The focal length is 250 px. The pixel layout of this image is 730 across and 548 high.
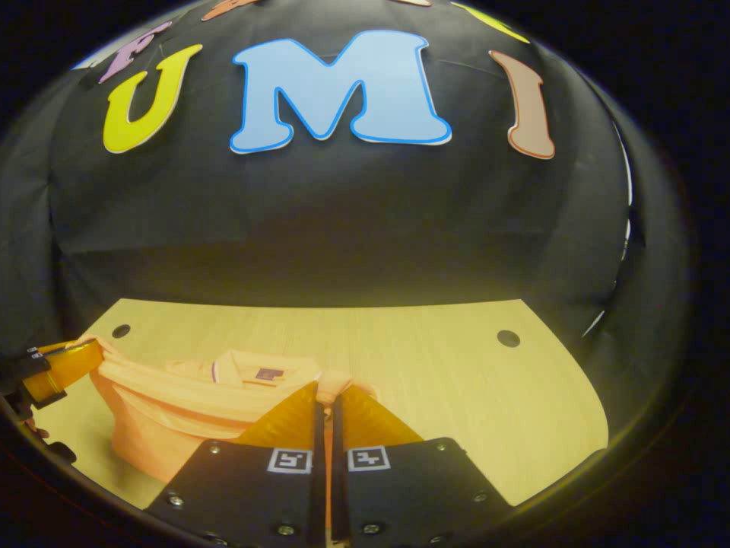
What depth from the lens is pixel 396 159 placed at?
34.4 centimetres

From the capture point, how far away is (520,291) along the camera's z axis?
53.7 cm

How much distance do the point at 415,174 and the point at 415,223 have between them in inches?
3.78

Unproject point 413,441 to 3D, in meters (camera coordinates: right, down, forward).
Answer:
(0.023, 0.076, 0.076)

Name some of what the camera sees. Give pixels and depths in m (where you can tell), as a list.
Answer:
- shirt (180, 418)
- table (446, 380): 0.329 m

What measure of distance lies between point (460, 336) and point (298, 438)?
0.417 m

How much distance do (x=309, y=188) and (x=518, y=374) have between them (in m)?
0.502

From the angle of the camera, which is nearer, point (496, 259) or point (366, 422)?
point (366, 422)

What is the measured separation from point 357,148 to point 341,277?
264 mm

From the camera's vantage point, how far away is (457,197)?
38.7 cm

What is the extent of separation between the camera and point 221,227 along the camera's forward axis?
37.5 centimetres

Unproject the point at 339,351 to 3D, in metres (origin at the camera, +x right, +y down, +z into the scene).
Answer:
(-0.039, 0.144, 0.382)

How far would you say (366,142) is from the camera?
1.072 feet

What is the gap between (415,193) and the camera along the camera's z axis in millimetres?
379

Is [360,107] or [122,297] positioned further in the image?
[122,297]

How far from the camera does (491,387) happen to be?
0.311 metres

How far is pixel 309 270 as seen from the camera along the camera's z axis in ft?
1.447

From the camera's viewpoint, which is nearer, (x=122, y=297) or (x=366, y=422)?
(x=366, y=422)
